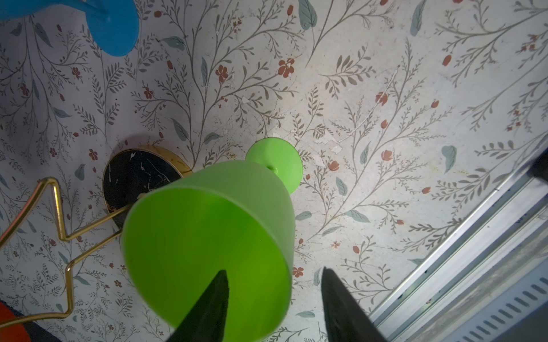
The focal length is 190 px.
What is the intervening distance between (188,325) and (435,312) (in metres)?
0.332

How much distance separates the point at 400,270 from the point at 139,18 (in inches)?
17.00

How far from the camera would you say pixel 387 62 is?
0.622 feet

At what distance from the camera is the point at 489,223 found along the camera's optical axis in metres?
0.212

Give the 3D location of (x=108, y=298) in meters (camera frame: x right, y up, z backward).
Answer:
(-0.334, -0.239, -0.385)

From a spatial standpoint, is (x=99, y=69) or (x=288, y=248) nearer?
(x=288, y=248)

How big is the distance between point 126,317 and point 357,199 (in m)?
0.496

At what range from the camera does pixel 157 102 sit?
0.251 metres

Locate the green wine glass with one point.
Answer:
(207,242)

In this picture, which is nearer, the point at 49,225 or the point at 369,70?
the point at 369,70

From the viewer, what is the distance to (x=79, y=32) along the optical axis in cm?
24.7

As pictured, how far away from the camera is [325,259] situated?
0.861ft

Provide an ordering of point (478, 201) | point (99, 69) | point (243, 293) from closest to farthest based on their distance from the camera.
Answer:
point (243, 293) → point (478, 201) → point (99, 69)

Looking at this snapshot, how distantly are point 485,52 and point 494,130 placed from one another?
6.8cm

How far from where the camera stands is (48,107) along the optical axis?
0.948 ft

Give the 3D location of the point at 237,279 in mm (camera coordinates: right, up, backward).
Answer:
(-24, -67, -126)

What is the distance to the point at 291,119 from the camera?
0.731 feet

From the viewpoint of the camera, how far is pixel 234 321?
10.5cm
